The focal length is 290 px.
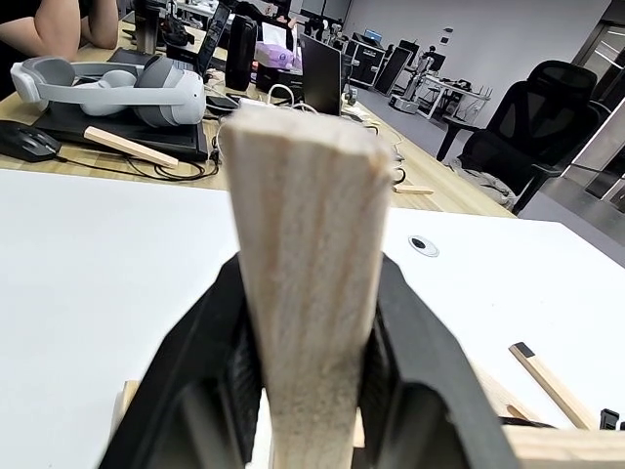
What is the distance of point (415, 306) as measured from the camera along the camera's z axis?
6.3cm

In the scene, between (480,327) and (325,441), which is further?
(480,327)

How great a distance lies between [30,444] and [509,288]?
61.9 cm

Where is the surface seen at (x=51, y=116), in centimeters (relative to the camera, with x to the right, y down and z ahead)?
(-41.9, -20.2, 47.4)

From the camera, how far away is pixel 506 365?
14.62 inches

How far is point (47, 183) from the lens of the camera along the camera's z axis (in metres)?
0.380

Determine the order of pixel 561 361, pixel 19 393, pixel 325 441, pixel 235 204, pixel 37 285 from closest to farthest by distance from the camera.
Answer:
pixel 235 204 < pixel 325 441 < pixel 19 393 < pixel 37 285 < pixel 561 361

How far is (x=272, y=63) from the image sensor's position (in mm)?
1057

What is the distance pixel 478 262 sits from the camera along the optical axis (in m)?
0.550

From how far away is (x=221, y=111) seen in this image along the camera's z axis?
2.470 ft

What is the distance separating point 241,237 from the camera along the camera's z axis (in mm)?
55

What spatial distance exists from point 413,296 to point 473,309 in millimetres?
442

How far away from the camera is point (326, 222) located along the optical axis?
2.10 inches

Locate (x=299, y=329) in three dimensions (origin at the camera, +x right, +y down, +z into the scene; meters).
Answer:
(-0.002, 0.018, 0.060)

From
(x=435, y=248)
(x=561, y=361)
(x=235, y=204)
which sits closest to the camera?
(x=235, y=204)

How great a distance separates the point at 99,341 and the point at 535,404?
1.500ft

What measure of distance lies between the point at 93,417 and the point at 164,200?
0.933 feet

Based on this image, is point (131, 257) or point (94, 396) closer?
point (94, 396)

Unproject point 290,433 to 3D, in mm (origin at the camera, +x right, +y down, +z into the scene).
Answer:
(-5, 49, 75)

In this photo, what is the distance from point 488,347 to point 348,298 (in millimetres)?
420

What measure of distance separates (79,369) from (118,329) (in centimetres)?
4.1

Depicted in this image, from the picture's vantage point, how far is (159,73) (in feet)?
1.683
